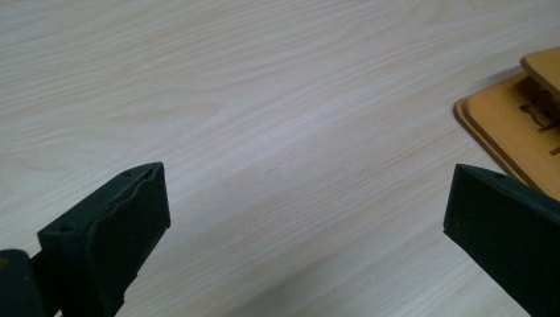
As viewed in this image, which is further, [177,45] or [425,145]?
[177,45]

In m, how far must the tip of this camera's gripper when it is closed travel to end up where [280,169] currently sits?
0.061

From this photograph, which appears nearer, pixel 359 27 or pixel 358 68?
pixel 358 68

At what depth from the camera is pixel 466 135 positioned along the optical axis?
0.198m

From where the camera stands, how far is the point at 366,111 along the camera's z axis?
0.201 m

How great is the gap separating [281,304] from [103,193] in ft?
0.344

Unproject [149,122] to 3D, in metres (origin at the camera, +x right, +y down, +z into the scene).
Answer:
(-0.083, -0.023, 0.183)

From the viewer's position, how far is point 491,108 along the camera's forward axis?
20.1cm

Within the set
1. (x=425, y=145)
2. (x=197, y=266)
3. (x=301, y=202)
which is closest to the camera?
(x=197, y=266)

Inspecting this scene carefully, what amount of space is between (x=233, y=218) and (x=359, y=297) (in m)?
0.077

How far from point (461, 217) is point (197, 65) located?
7.46 inches

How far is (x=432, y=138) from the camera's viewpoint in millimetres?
195

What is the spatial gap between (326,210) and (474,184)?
9.4 centimetres

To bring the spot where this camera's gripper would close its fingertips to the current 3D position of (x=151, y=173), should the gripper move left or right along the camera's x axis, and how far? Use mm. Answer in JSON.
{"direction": "left", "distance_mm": 46}

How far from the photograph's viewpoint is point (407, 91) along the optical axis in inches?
8.38

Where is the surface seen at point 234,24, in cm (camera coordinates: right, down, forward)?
(-3.7, -10.9, 23.3)

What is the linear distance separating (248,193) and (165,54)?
0.126 m

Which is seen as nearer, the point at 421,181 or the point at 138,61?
the point at 421,181

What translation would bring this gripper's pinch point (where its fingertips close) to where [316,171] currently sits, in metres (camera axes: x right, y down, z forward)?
(0.012, 0.000, 0.062)

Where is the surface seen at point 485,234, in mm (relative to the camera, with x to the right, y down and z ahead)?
(54, 20, 75)

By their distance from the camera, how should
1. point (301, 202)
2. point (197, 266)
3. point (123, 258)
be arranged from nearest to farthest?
1. point (123, 258)
2. point (197, 266)
3. point (301, 202)

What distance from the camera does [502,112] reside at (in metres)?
0.200

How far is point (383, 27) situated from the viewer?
9.69 inches

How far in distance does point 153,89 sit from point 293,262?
0.145 metres

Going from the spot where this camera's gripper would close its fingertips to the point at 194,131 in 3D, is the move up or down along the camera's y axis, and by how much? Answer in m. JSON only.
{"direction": "up", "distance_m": 0.025}

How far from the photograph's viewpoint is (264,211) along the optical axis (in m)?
0.161

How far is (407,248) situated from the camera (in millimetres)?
158
